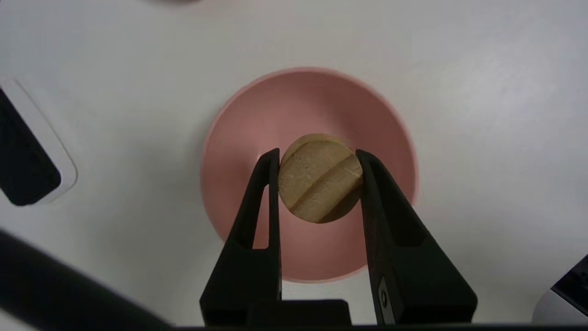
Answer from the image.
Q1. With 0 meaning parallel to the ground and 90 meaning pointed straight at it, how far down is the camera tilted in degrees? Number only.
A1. 79

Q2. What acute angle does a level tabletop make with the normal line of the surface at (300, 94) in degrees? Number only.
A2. 24

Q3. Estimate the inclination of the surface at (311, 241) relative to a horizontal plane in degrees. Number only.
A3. 63

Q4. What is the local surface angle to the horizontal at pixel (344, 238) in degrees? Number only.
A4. 67

